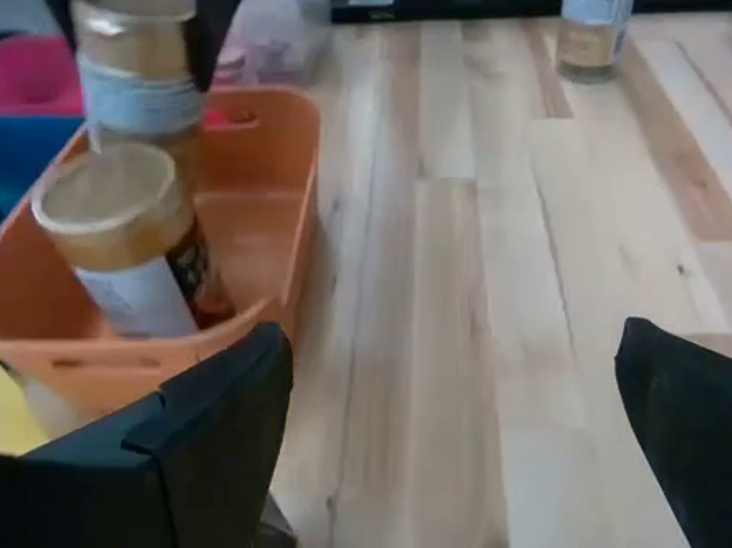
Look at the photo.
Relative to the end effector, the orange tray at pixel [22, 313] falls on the left.
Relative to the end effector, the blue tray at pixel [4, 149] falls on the left.
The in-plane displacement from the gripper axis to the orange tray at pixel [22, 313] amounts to 20.1 centimetres left and 6.2 centimetres down.
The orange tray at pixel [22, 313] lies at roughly 26.4 centimetres from the camera.
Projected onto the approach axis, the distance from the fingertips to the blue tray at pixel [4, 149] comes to 29.4 centimetres.
